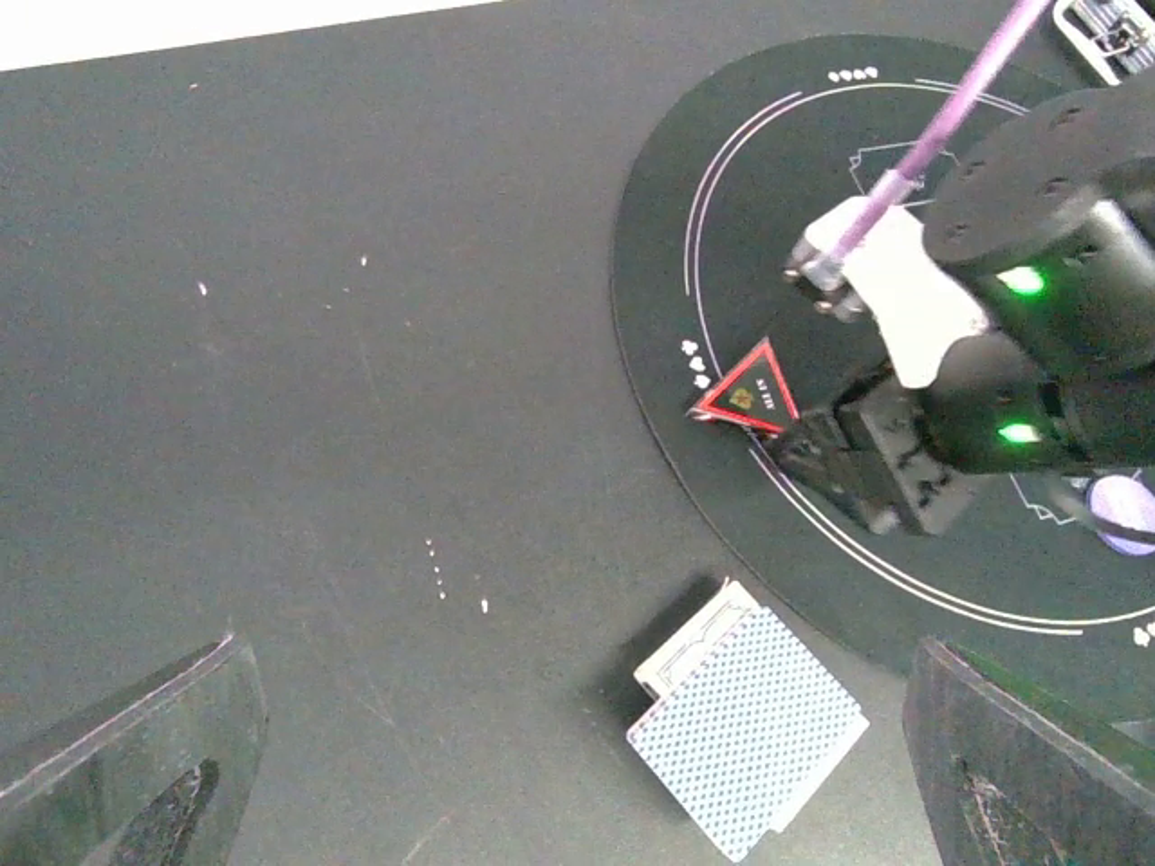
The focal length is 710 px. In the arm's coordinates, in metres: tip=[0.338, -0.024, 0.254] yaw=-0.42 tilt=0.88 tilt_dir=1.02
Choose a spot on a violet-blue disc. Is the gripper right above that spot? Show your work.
Violet-blue disc: at (1121, 500)
Where the gripper would land: (500, 733)
Error right in the picture ≈ 0.348 m
Error up in the picture ≈ 0.127 m
Picture right, in the arm's axes = (cos(yaw), sin(yaw)) = (cos(-0.42), sin(-0.42)) = (0.913, -0.408)
Picture up, in the arm's axes = (-sin(yaw), cos(yaw)) = (0.408, 0.913)
Move = error right × picture right + error up × picture up = 0.348 × (0.913, -0.408) + 0.127 × (0.408, 0.913) = (0.370, -0.026) m
Goal = tip + move = (0.338, -0.024) + (0.370, -0.026) = (0.708, -0.050) m
Distance to move = √(0.370² + (-0.026)²) = 0.371 m
Lined up (within 0.02 m)? 0.371 ≥ 0.02, so no
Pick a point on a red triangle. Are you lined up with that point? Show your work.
Red triangle: at (708, 406)
Where the gripper would land: (500, 733)
Error right in the picture ≈ 0.101 m
Error up in the picture ≈ 0.163 m
Picture right, in the arm's axes = (cos(yaw), sin(yaw)) = (cos(-0.42), sin(-0.42)) = (0.913, -0.408)
Picture up, in the arm's axes = (-sin(yaw), cos(yaw)) = (0.408, 0.913)
Move = error right × picture right + error up × picture up = 0.101 × (0.913, -0.408) + 0.163 × (0.408, 0.913) = (0.159, 0.108) m
Goal = tip + move = (0.338, -0.024) + (0.159, 0.108) = (0.497, 0.084) m
Distance to move = √(0.159² + 0.108²) = 0.192 m
Lined up (within 0.02 m)? 0.192 ≥ 0.02, so no
